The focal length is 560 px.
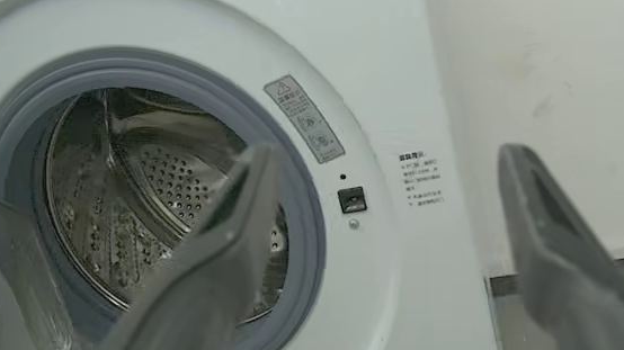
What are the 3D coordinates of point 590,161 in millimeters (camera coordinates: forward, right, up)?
(990, 517, 24)

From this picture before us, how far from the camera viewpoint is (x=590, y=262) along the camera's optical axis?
0.262 feet

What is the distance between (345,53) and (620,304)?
37.0 cm

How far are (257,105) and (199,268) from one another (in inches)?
15.65

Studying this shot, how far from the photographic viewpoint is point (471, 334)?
1.601ft

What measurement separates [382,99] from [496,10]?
62.2 centimetres

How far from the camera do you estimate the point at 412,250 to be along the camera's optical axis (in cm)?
47.1

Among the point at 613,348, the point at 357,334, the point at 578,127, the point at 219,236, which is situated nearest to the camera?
the point at 613,348

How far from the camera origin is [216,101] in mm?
479

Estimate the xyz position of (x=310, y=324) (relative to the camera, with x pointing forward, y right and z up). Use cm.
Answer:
(54.4, -0.1, -14.1)

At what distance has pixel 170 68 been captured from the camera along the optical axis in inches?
18.81

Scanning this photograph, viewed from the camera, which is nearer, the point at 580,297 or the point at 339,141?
the point at 580,297

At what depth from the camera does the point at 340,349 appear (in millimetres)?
543

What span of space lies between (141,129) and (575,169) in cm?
77.1

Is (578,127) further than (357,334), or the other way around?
(578,127)

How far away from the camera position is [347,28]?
1.371ft

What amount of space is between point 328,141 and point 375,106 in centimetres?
5.8

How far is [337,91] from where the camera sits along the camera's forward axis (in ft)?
1.468

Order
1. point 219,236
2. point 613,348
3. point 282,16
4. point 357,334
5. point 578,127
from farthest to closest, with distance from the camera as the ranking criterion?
point 578,127, point 357,334, point 282,16, point 219,236, point 613,348

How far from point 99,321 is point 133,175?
37.1 centimetres

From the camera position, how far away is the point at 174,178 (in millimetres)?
952

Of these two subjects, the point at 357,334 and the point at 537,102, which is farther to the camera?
the point at 537,102

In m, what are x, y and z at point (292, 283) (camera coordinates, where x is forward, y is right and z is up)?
(0.531, -0.018, -0.099)
